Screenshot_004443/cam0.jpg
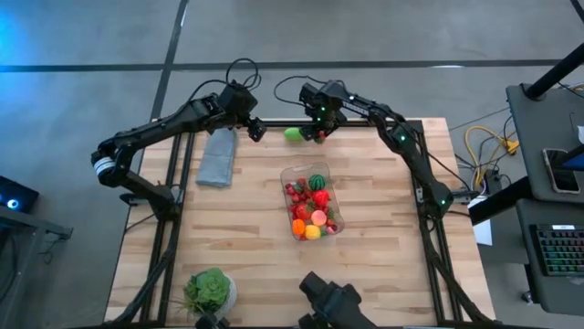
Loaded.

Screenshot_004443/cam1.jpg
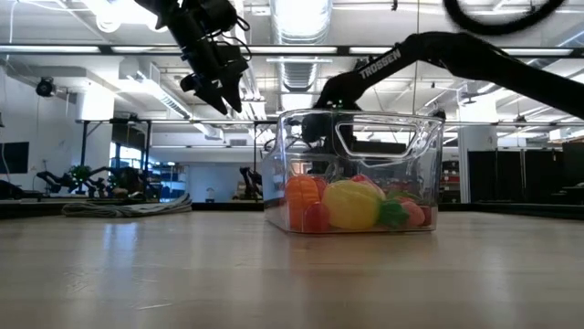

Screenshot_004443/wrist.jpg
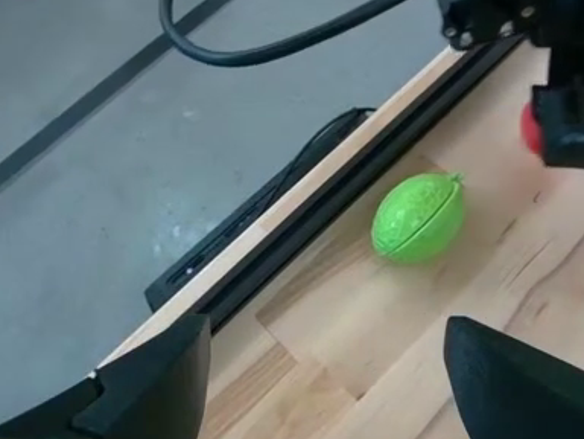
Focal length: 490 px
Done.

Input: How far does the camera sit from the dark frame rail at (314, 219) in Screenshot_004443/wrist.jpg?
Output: 34.0 cm
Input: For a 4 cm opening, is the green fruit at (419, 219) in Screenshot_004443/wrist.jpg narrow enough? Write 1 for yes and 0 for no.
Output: 0
